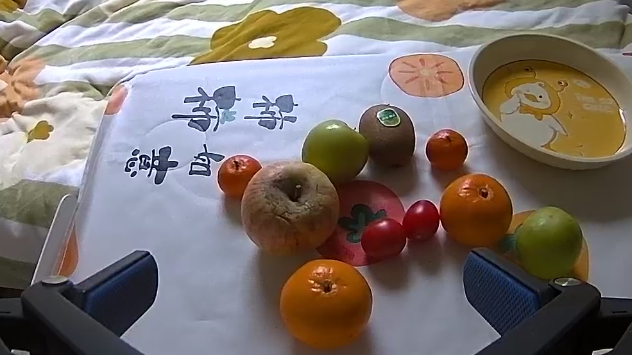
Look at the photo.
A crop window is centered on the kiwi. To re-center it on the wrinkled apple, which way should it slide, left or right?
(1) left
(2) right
(1) left
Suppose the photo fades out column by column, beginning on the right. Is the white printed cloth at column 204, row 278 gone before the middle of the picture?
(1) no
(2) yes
(1) no
